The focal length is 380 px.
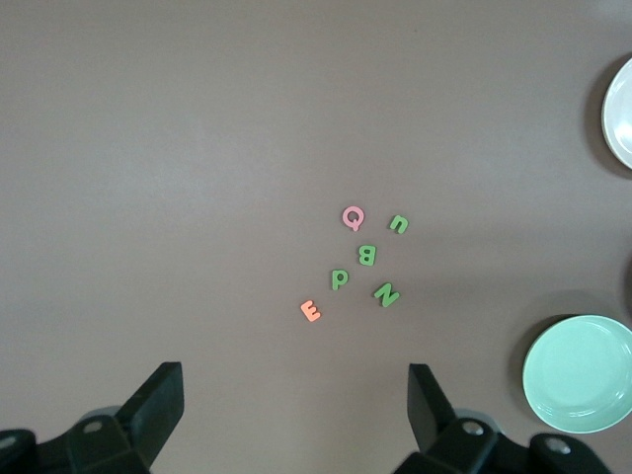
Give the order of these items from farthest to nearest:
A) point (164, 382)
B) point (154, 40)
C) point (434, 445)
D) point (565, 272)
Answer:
point (565, 272) → point (154, 40) → point (164, 382) → point (434, 445)

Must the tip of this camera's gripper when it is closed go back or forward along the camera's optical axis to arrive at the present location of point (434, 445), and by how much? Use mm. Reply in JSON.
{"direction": "back", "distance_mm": 65}

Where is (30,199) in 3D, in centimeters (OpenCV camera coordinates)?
(-46.3, -6.6, 60.8)

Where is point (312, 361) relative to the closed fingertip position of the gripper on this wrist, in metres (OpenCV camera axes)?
(-0.001, 0.139, 0.474)

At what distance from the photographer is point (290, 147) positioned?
0.60 meters

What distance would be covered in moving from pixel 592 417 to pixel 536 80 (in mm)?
557

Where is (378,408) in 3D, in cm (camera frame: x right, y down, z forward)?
(10.1, 28.4, 64.7)

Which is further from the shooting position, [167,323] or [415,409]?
[167,323]

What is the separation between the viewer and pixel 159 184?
1.987 ft

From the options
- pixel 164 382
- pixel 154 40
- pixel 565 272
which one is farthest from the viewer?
pixel 565 272

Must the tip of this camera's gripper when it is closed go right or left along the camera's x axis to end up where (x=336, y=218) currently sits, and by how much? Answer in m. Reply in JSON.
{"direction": "right", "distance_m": 0.038}

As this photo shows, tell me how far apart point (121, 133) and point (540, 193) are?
0.67 meters

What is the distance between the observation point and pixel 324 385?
643mm

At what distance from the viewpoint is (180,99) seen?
0.59 m

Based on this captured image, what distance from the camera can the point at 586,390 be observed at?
25.05 inches

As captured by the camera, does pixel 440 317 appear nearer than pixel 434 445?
No

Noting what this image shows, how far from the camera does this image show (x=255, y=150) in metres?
0.60

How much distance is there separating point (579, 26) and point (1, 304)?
1.02m

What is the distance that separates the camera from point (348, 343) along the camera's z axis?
634mm

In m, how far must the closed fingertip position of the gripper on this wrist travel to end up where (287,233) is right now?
0.46

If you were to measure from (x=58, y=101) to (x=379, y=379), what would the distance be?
0.68 m

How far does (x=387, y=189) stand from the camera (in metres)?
0.61

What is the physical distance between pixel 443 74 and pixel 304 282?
0.39 metres

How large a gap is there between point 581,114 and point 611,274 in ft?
0.86

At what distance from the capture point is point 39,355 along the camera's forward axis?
0.64 metres

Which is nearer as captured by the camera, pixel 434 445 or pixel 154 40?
pixel 434 445

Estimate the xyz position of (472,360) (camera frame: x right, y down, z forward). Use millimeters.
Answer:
(256, 200, 637)
